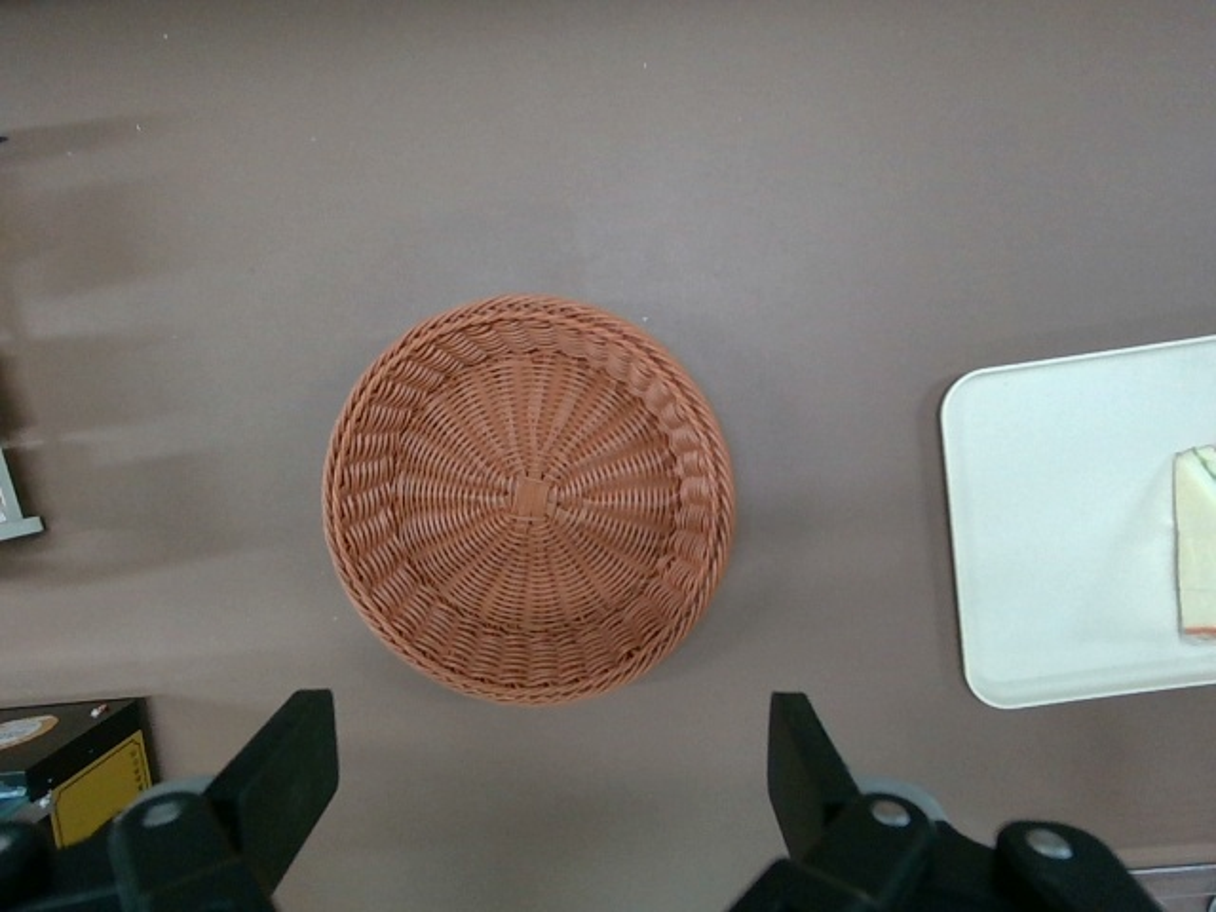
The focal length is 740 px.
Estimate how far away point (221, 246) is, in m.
0.562
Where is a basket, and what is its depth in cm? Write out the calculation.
Location: (529, 489)
Edge pixels: (323, 500), (732, 500)
Apparent size = 732 − 323 = 409 px
Actual size ≈ 28.9 cm
Depth = focal length × actual size ÷ apparent size = 740 × 28.9 ÷ 409 = 52.3 cm
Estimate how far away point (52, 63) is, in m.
0.552
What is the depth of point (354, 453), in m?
0.529
